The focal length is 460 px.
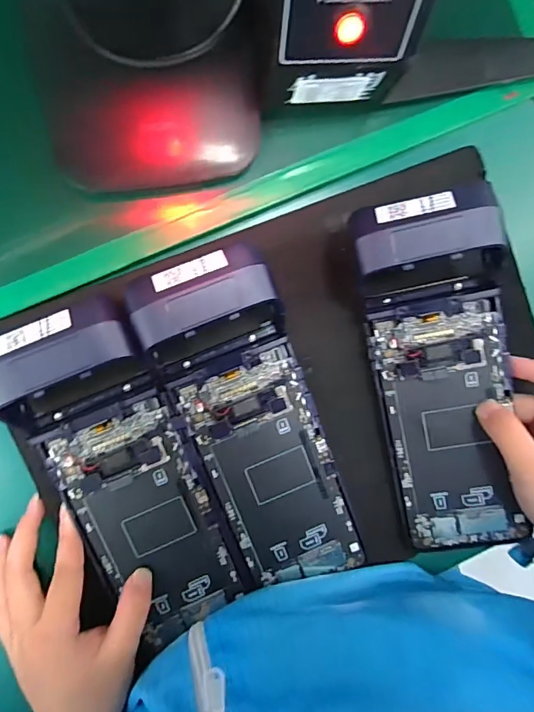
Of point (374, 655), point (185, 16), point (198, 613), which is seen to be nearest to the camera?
point (374, 655)

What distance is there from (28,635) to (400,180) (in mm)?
358

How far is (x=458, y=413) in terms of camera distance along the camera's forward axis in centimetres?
29.2

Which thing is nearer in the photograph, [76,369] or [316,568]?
[76,369]

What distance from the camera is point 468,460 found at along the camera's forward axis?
296 mm

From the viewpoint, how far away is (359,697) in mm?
206

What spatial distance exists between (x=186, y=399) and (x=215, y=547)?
0.10 meters

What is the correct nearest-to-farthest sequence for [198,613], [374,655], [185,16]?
1. [374,655]
2. [185,16]
3. [198,613]

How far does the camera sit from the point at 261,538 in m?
0.29

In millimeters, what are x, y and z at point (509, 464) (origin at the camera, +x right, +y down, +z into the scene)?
(142, 64, 272)

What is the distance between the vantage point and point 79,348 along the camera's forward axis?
0.23 m

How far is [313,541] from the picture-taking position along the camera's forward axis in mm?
299

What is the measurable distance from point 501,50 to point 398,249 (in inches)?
6.58

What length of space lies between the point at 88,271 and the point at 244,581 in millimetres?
217

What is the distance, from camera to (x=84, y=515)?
0.916 feet

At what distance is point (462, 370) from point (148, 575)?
0.23 meters

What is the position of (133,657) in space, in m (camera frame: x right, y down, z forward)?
(-0.078, 0.176, 0.272)

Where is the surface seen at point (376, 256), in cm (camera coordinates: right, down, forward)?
(6.0, -5.4, 25.2)

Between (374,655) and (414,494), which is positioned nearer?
(374,655)

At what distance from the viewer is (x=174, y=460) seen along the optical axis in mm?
284

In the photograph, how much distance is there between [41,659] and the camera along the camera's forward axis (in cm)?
26.2

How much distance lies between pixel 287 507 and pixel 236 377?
0.09 metres

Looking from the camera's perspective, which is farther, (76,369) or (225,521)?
(225,521)
